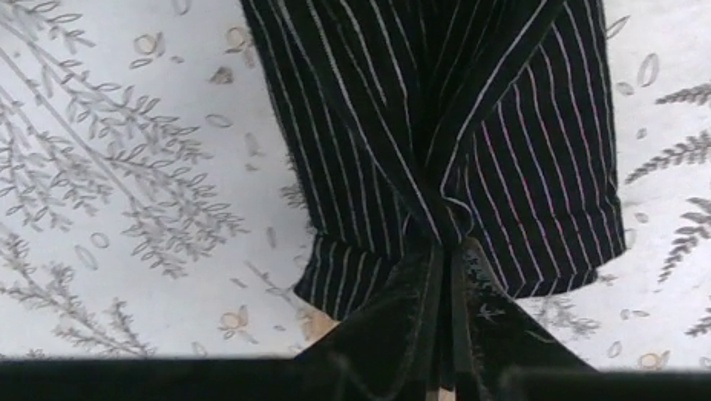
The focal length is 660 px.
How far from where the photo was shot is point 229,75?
0.204 meters

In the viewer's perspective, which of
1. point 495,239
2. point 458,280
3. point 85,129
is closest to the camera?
point 458,280

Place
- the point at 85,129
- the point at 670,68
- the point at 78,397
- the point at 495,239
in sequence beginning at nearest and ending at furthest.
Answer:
1. the point at 78,397
2. the point at 670,68
3. the point at 495,239
4. the point at 85,129

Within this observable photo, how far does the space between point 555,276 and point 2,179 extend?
0.622 ft

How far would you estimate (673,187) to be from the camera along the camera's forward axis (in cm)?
19.5

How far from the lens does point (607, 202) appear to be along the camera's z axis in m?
0.196

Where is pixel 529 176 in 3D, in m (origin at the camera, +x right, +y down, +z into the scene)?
(0.050, -0.007, 0.186)

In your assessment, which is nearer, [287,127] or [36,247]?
[287,127]

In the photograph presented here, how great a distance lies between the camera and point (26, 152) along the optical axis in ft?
0.773

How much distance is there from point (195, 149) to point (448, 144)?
0.331 ft

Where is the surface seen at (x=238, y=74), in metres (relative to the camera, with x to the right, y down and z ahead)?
(-0.034, -0.038, 0.203)

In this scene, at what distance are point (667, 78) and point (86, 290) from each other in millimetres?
221

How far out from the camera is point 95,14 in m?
0.202

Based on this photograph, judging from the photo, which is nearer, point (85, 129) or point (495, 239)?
point (495, 239)

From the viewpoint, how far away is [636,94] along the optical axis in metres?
0.180

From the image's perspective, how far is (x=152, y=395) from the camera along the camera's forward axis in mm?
35

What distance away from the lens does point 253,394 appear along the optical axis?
0.034 metres

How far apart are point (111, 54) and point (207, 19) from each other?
34 millimetres

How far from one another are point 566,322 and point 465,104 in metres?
0.117

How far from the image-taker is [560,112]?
177 millimetres

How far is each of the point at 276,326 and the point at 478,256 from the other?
0.148 meters

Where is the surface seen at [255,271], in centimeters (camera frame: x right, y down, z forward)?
(-3.5, 2.5, 24.7)

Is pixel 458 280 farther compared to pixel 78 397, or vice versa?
pixel 458 280
